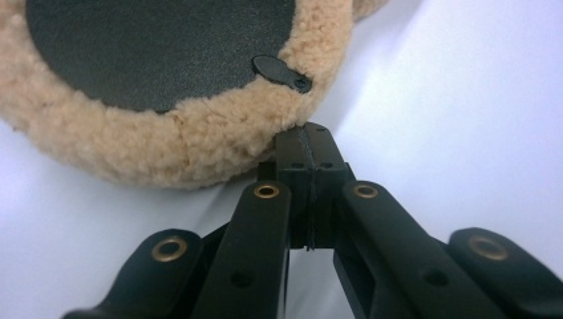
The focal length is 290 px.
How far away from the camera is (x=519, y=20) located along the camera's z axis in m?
0.146

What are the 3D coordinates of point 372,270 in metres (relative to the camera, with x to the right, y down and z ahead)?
(0.019, 0.023, 0.060)

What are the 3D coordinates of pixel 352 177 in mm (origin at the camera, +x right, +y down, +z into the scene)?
(22, 6, 86)

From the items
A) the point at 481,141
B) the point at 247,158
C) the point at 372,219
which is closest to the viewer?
the point at 372,219

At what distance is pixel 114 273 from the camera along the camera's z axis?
97mm

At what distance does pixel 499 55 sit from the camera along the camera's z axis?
138mm

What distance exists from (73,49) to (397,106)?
122 millimetres

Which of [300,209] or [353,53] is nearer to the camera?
[300,209]

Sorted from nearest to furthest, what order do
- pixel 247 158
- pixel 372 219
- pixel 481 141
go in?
pixel 372 219 < pixel 247 158 < pixel 481 141

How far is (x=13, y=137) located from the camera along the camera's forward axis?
0.353 feet

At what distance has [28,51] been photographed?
89mm

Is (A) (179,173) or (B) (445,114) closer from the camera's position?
(A) (179,173)

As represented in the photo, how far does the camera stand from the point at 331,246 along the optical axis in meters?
0.088

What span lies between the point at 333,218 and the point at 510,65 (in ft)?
0.413

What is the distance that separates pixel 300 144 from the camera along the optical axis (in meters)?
0.088

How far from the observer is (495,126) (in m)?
0.126

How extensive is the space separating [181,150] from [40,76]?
0.164 feet

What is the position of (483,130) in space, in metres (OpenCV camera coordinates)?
(0.089, -0.012, 0.125)

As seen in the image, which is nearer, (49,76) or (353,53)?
(49,76)

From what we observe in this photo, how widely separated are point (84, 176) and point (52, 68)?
3.8 cm

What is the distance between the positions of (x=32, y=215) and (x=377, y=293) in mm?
115

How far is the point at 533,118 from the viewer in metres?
0.129

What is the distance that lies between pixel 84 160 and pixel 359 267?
3.23 inches
